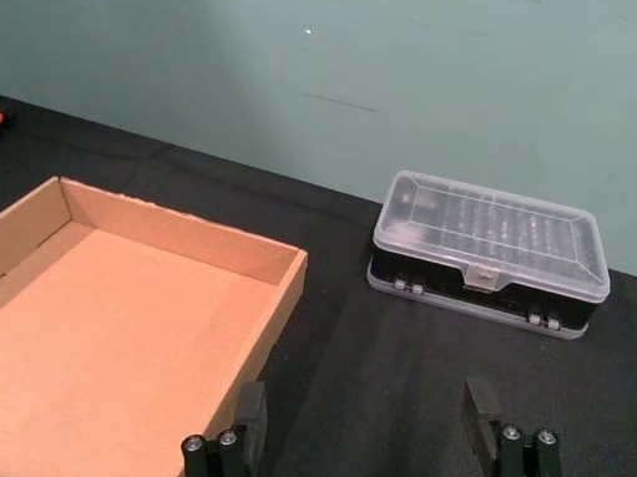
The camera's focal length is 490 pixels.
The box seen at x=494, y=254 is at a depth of 32.8 cm.
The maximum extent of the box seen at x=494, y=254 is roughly 15.2 cm.
